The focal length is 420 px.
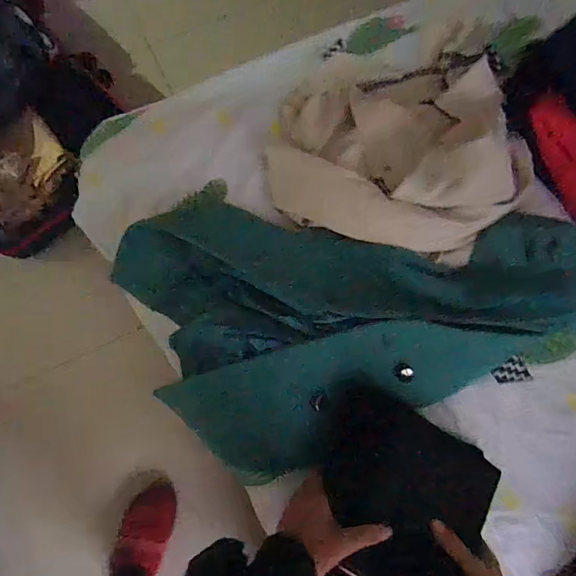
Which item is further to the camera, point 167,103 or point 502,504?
point 167,103

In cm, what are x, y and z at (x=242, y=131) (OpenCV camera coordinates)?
(-7.3, -25.4, 67.7)

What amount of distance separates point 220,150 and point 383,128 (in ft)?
0.84

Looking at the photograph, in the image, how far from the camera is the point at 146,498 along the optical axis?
1055 millimetres

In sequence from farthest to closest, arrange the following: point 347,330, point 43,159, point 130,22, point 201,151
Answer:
point 130,22 → point 43,159 → point 201,151 → point 347,330

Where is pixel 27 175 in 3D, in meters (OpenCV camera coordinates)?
(-0.713, -0.309, 1.148)

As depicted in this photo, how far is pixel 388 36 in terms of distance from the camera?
77.3cm

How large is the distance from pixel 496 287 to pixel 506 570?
0.40 metres

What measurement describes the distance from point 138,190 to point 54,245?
77.2 centimetres

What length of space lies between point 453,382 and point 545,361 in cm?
14.8

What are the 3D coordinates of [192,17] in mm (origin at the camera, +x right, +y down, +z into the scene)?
(-285, -804, 1247)

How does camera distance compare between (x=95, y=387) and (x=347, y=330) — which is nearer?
(x=347, y=330)

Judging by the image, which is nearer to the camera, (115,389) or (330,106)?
(330,106)

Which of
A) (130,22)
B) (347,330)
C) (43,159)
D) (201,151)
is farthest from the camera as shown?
(130,22)

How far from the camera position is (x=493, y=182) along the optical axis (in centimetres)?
57.2

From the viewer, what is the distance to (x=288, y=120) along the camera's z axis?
67.8 centimetres

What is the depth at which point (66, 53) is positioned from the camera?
1.30 meters

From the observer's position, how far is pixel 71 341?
1.38 meters

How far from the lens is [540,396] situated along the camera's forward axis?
643 mm

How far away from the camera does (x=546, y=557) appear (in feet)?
1.94

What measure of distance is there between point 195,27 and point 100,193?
852mm

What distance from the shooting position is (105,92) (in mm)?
1354

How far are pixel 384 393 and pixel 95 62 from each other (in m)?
1.35
